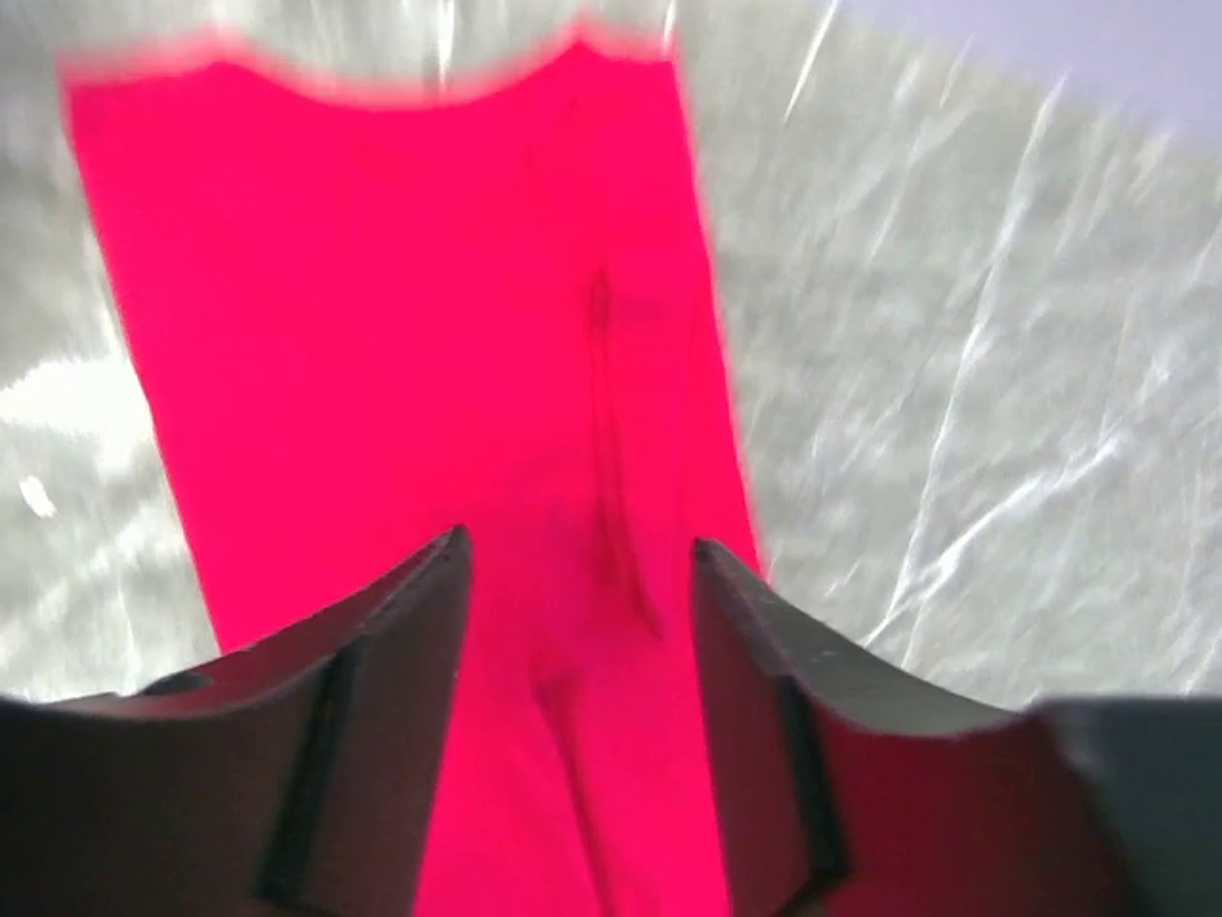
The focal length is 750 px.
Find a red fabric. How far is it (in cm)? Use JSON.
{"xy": [417, 314], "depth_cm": 29.5}
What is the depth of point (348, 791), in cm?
8.2
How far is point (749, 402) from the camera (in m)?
0.356
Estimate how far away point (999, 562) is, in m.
0.415
